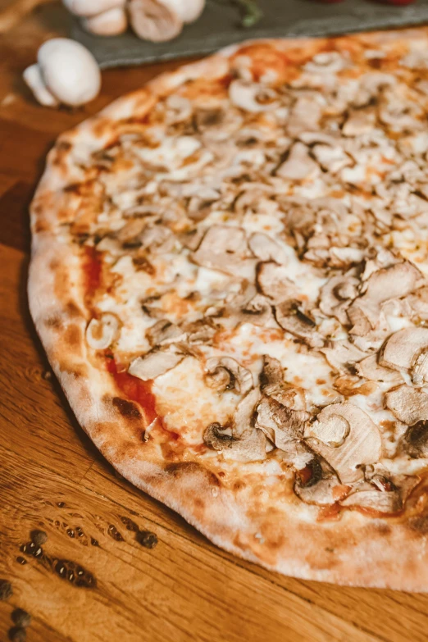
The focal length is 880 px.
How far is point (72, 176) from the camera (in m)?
0.524
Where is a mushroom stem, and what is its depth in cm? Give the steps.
Pixel: (38, 86)
Opposite edges: (27, 67), (52, 106)
Span in pixels = √((52 − 27)² + (106 − 67)²) = 46 px
True span ≈ 3.0 cm
Distance from the camera = focal length × true span / span in pixels = 880 × 3.0 / 46 = 57.4 cm
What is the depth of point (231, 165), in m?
0.524
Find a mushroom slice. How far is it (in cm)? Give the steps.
Pixel: (345, 439)
Opposite edges: (321, 410), (365, 463)
Span in pixels = √((365 − 321)² + (463 − 410)²) = 69 px
True span ≈ 3.1 cm
Distance from the camera = focal length × true span / span in pixels = 880 × 3.1 / 69 = 39.5 cm
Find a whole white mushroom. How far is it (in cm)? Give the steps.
Pixel: (64, 74)
Opposite edges: (28, 67), (100, 80)
Span in pixels = √((100 − 28)² + (80 − 67)²) = 73 px
True span ≈ 4.7 cm
Distance from the camera = focal length × true span / span in pixels = 880 × 4.7 / 73 = 56.7 cm
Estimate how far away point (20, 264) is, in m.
0.496
